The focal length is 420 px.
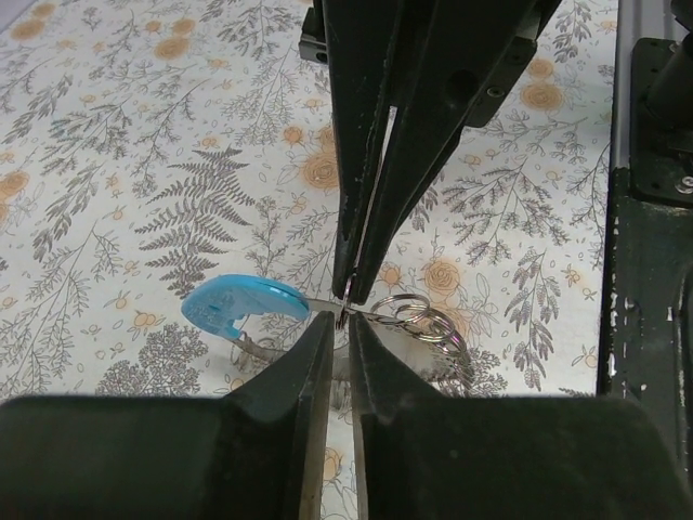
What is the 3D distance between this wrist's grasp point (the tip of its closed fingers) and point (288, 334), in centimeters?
16.5

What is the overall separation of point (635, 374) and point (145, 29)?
600 mm

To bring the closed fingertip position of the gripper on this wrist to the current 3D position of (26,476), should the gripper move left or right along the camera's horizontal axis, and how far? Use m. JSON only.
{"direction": "left", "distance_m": 0.020}

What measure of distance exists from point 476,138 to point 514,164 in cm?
4.2

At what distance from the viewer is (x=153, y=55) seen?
0.472 m

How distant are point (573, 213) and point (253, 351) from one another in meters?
0.270

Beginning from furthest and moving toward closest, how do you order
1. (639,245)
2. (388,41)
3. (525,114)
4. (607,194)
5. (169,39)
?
(169,39) > (525,114) > (607,194) > (639,245) > (388,41)

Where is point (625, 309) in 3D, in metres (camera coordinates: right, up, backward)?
(0.196, -0.031, -0.295)

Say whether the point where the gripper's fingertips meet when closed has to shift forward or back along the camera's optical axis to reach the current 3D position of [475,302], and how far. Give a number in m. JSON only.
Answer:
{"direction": "forward", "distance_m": 0.157}

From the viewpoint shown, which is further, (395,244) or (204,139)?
(204,139)

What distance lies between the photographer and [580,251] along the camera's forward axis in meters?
0.320

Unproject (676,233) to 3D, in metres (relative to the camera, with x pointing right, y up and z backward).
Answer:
(0.250, 0.025, -0.318)

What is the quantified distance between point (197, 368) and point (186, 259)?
9.3cm

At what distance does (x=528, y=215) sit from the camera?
339mm

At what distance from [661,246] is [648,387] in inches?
4.40

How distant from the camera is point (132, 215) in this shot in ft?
1.204

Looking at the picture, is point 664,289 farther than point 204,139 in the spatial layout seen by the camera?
No

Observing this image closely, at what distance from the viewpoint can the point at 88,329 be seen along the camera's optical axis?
1.043 ft

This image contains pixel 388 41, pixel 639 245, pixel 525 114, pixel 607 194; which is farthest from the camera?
pixel 525 114

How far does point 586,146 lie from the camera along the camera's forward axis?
0.367m

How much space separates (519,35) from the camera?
120 millimetres

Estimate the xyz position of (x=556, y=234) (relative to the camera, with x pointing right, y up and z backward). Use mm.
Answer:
(162, 24, -328)

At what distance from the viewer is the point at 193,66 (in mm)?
458

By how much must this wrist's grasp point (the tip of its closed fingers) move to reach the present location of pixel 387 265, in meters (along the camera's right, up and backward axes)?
(0.033, 0.018, -0.177)

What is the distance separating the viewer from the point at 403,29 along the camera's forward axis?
0.327ft

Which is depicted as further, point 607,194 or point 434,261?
point 607,194

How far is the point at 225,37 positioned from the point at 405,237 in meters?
0.335
